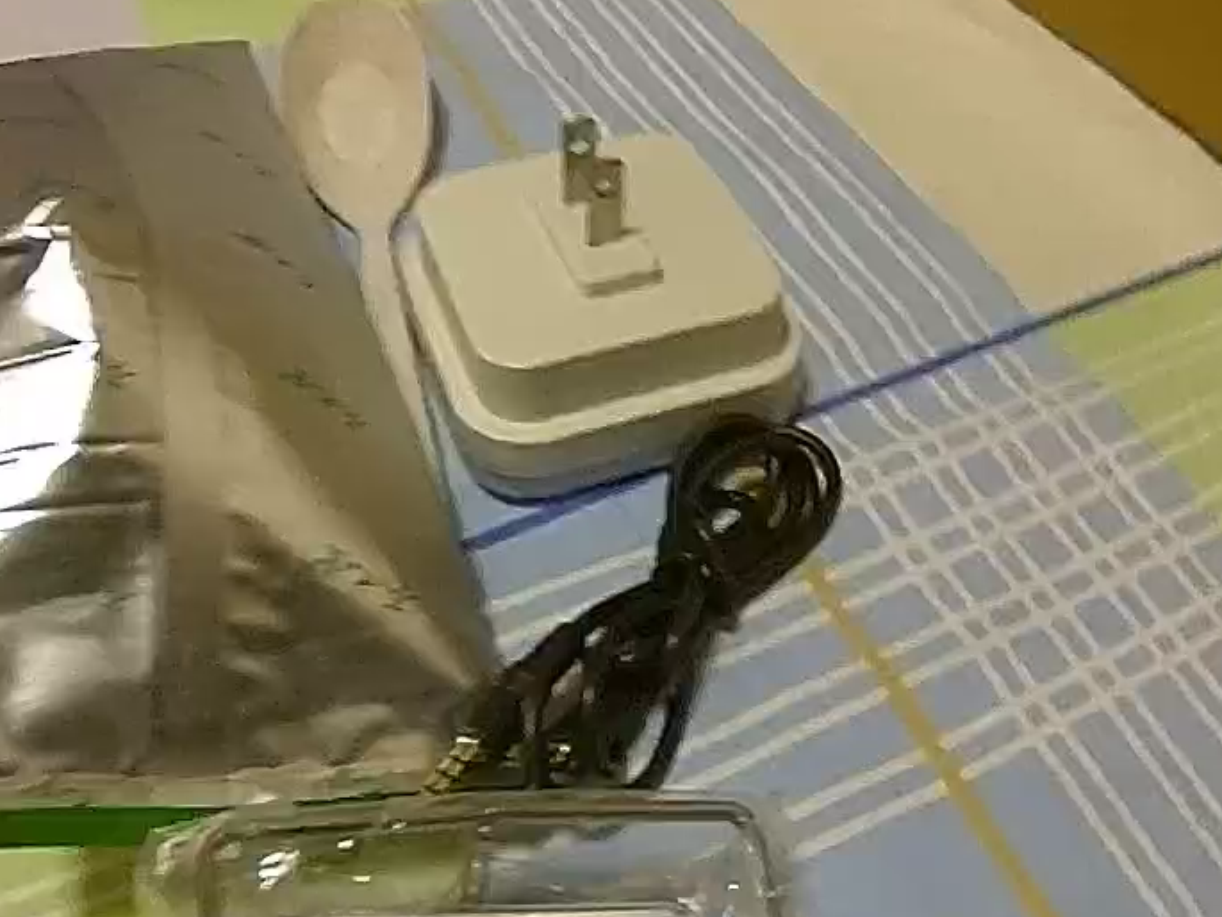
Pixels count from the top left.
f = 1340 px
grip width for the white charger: 2.4 inches
